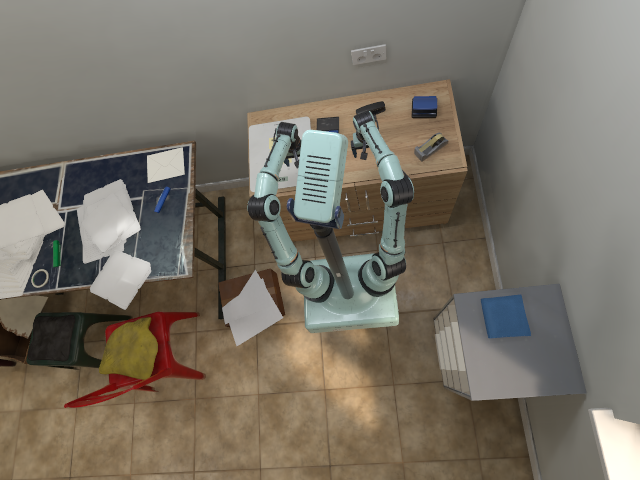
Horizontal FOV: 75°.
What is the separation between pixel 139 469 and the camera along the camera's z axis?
2.496m

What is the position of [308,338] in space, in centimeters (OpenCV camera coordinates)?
(-7.0, 59.7, 255.0)

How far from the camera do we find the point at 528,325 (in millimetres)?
1552

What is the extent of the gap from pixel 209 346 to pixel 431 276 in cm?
144.1

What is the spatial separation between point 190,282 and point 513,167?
203.7 cm

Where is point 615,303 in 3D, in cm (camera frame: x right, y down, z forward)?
(85.6, 18.4, 121.7)

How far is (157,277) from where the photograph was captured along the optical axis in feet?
6.685

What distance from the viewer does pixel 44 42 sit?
5.273 feet

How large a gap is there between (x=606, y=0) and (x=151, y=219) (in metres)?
1.978

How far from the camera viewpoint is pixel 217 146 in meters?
2.417

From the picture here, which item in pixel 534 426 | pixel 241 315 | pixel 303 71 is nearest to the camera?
pixel 303 71

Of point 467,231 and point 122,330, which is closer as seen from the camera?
point 122,330

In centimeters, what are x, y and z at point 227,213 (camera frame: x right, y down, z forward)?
(-63.4, -18.2, 288.1)

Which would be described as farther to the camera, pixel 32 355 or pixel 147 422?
pixel 147 422

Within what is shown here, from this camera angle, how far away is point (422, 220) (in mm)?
2445

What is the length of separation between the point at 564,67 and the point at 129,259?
198.9 centimetres

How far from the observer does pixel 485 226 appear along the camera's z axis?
99.00 inches

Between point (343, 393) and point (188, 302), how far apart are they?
1148 mm

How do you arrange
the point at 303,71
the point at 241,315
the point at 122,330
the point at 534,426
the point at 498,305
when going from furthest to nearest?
the point at 241,315 → the point at 122,330 → the point at 534,426 → the point at 303,71 → the point at 498,305

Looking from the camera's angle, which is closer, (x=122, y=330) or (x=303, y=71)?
(x=303, y=71)

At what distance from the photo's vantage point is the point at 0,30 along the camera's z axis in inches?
60.62

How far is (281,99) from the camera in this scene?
2.047 metres

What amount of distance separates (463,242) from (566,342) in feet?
3.607
